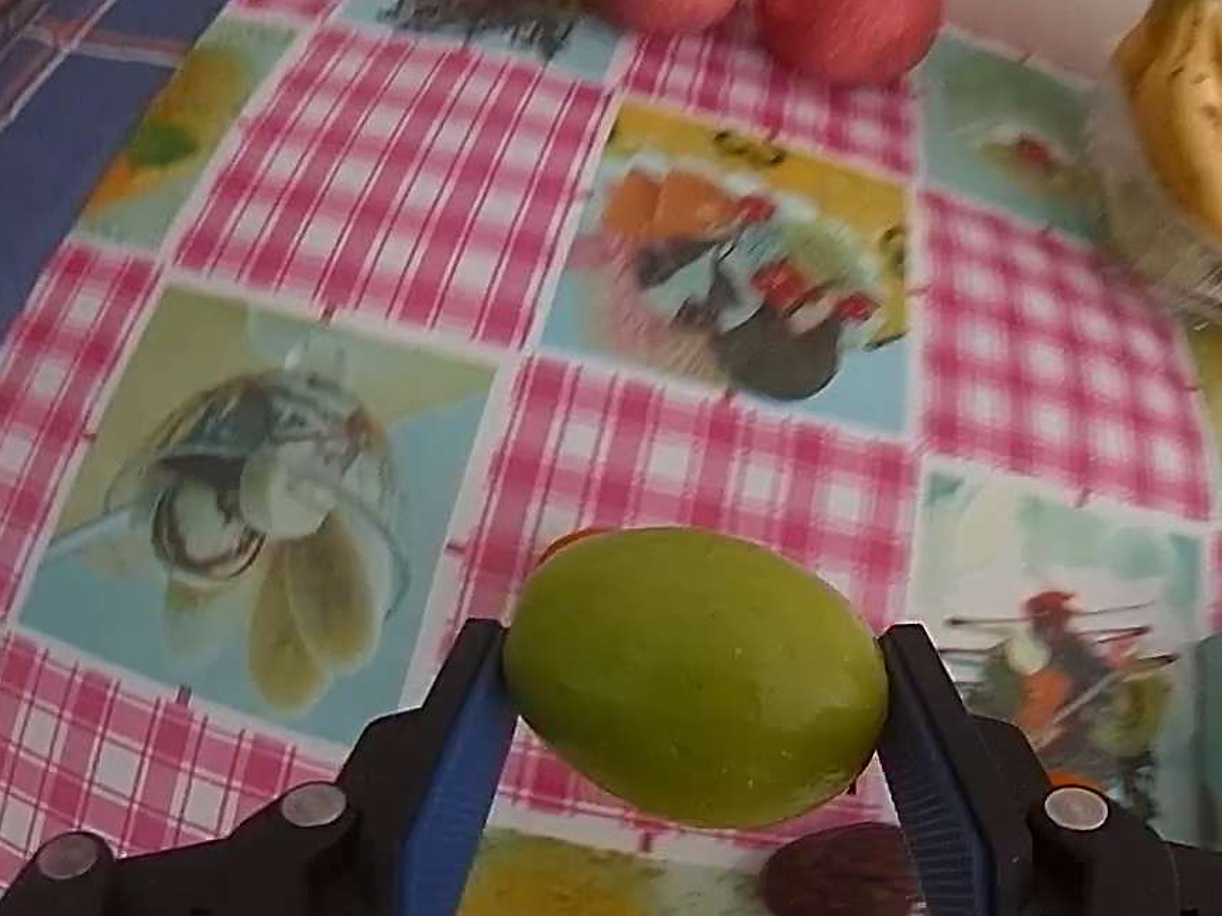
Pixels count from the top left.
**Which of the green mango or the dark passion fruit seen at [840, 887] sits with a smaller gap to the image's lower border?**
the dark passion fruit

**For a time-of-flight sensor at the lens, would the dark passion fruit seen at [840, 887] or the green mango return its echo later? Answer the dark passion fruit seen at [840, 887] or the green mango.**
the dark passion fruit

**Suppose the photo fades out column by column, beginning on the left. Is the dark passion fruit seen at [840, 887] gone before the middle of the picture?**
no

